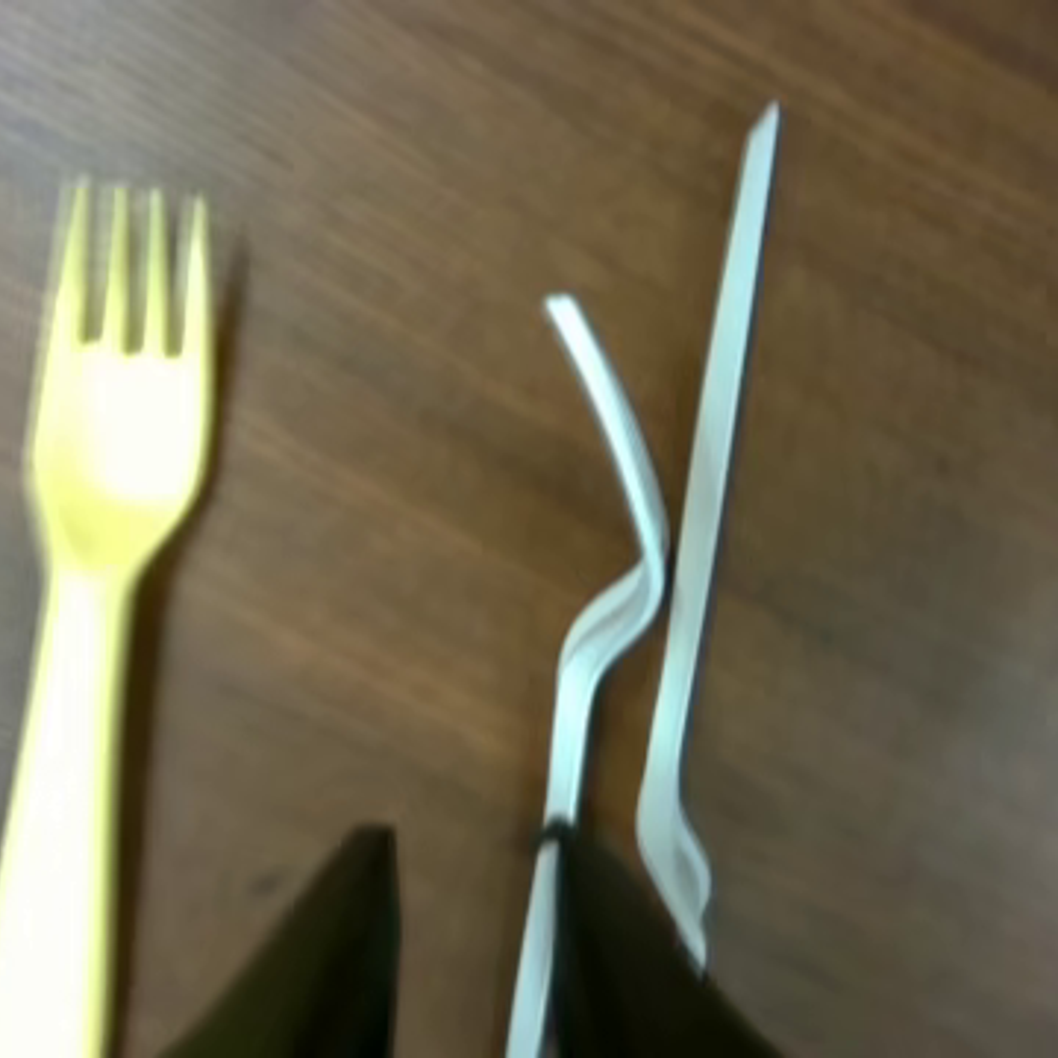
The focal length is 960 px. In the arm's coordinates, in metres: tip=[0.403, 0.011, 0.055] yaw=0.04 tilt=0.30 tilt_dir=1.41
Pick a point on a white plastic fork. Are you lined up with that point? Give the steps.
White plastic fork: at (615, 618)
Spot straight below the gripper: (454, 667)
Error right in the image: about 0.027 m
Error up in the image: about 0.009 m
Image right, in the arm's axes = (cos(yaw), sin(yaw)) = (cos(0.04), sin(0.04)) = (0.999, 0.040)
Image up, in the arm's axes = (-sin(yaw), cos(yaw)) = (-0.040, 0.999)
Move = error right * image right + error up * image up = 0.027 * (0.999, 0.040) + 0.009 * (-0.040, 0.999) = (0.027, 0.010) m
Target = tip + move = (0.403, 0.011) + (0.027, 0.010) = (0.430, 0.021) m
Distance to move = sqrt(0.027^2 + 0.010^2) = 0.029 m
Lined up (within 0.02 m)? 0.029 >= 0.02, so no
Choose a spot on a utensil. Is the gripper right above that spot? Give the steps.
Utensil: at (674, 856)
Spot straight below the gripper: (454, 667)
Error right in the image: about 0.040 m
Error up in the image: about -0.036 m
Image right, in the arm's axes = (cos(yaw), sin(yaw)) = (cos(0.04), sin(0.04)) = (0.999, 0.040)
Image up, in the arm's axes = (-sin(yaw), cos(yaw)) = (-0.040, 0.999)
Move = error right * image right + error up * image up = 0.040 * (0.999, 0.040) + (-0.036) * (-0.040, 0.999) = (0.041, -0.034) m
Target = tip + move = (0.403, 0.011) + (0.041, -0.034) = (0.444, -0.023) m
Distance to move = sqrt(0.041^2 + (-0.034)^2) = 0.053 m
Lined up (within 0.02 m)? 0.053 >= 0.02, so no
